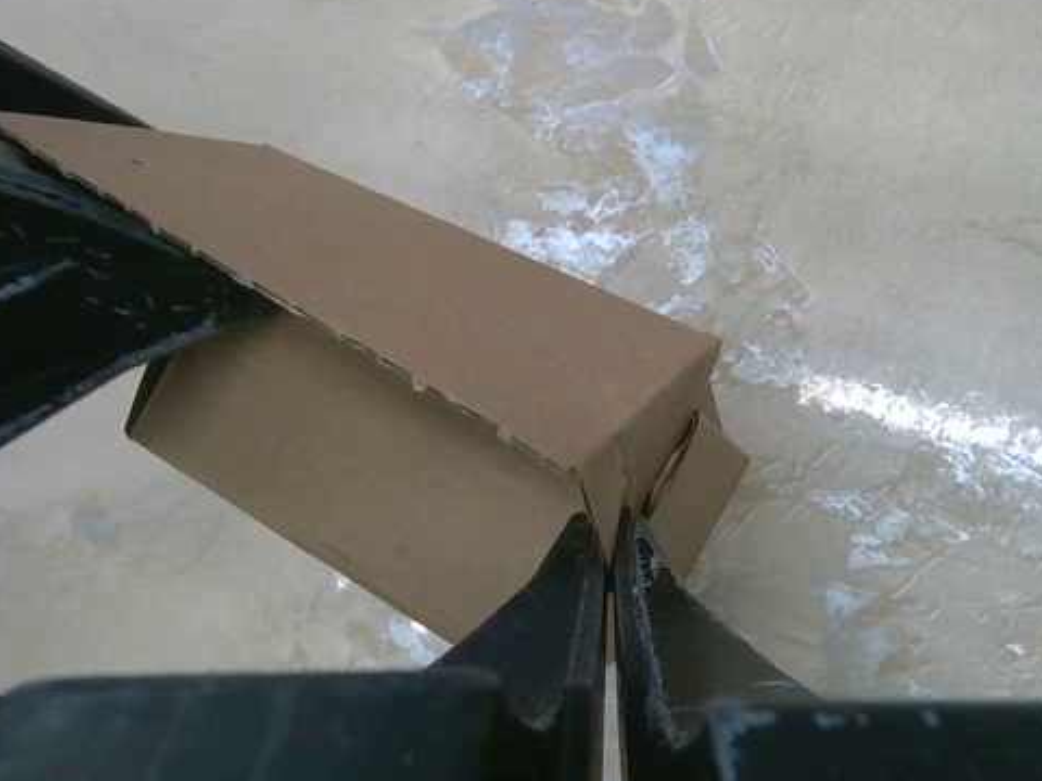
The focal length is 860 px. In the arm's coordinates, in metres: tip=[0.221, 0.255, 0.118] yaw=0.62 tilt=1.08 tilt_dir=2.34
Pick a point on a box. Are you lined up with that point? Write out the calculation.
Box: pixel (372, 434)
Spot straight below the gripper: (714, 555)
Offset right in the image ≈ -0.048 m
Offset up in the image ≈ 0.020 m
Image right, in the arm's axes = (cos(yaw), sin(yaw)) = (cos(0.62), sin(0.62)) = (0.814, 0.581)
Image up, in the arm's axes = (-sin(yaw), cos(yaw)) = (-0.581, 0.814)
Move = offset right × image right + offset up × image up = -0.048 × (0.814, 0.581) + 0.020 × (-0.581, 0.814) = (-0.051, -0.012) m
New position = tip + move = (0.221, 0.255) + (-0.051, -0.012) = (0.170, 0.243) m
Length of the move = √((-0.051)² + (-0.012)²) = 0.052 m
Lined up (within 0.02 m)? 0.052 ≥ 0.02, so no
